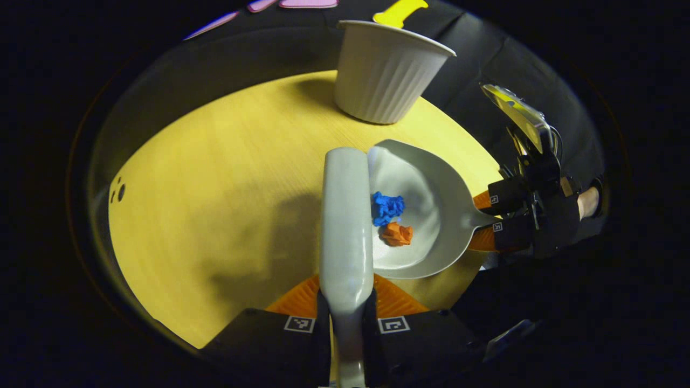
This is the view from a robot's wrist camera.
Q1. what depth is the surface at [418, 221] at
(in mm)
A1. Estimated at 245 mm.

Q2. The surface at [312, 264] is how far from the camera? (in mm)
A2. The surface at [312, 264] sits about 209 mm away.

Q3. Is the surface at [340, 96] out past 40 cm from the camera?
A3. no

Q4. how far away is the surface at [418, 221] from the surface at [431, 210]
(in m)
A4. About 0.032 m, straight-line.

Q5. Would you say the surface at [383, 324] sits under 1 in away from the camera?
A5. no

